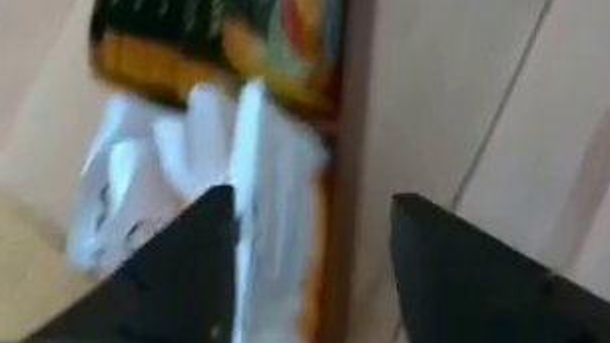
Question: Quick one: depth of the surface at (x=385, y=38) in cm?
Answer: 25.3 cm

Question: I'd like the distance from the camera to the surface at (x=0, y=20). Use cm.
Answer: 27.0 cm

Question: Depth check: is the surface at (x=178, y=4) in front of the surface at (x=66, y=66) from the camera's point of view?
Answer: Yep

